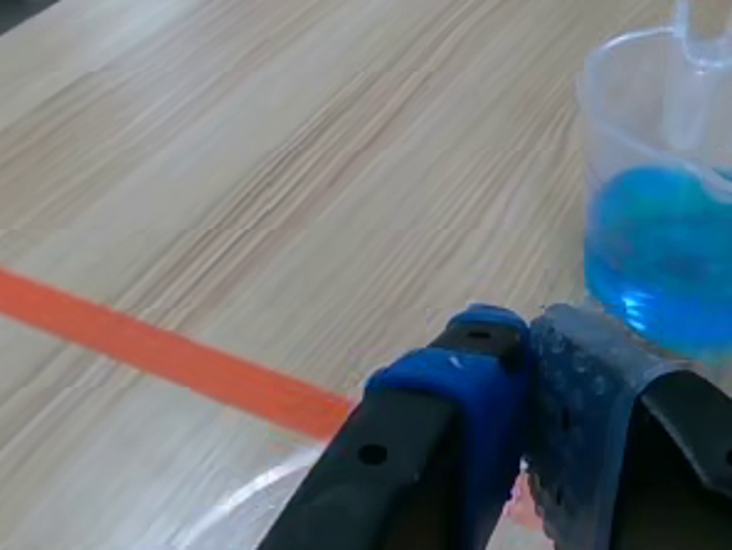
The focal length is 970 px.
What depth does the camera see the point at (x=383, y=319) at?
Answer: 14.4 in
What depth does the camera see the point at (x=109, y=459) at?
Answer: 12.6 in
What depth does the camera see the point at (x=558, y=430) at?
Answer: 4.3 in
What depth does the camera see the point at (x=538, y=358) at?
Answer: 4.4 in
